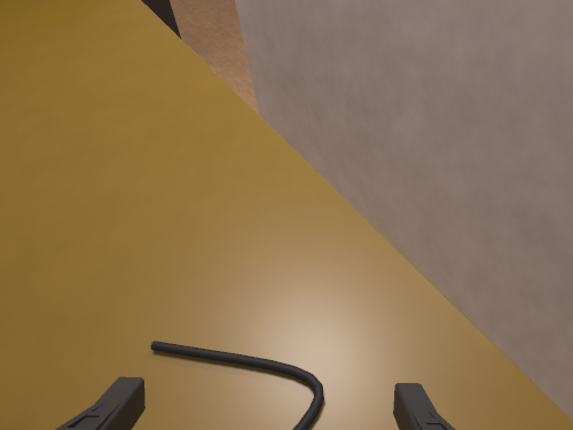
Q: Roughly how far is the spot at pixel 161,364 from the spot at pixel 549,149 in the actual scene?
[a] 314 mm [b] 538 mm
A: [b] 538 mm
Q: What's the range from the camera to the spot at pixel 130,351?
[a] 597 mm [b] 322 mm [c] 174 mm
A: [b] 322 mm
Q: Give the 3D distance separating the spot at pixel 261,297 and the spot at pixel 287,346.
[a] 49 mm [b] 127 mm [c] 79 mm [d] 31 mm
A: [a] 49 mm
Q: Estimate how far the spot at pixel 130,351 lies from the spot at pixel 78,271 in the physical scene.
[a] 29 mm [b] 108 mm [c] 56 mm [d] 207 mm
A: [b] 108 mm
